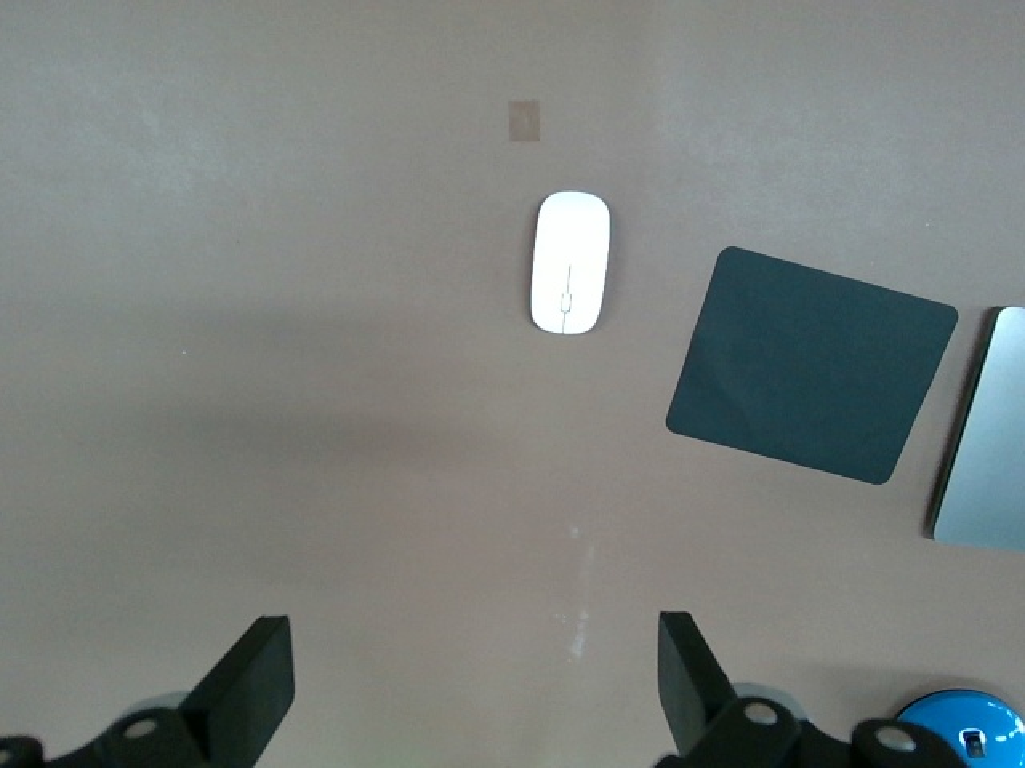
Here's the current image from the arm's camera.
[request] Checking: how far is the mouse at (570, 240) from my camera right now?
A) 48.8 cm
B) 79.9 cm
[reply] A
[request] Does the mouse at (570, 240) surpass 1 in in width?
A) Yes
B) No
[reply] A
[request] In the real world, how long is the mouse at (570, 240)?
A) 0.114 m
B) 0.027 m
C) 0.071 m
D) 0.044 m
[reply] A
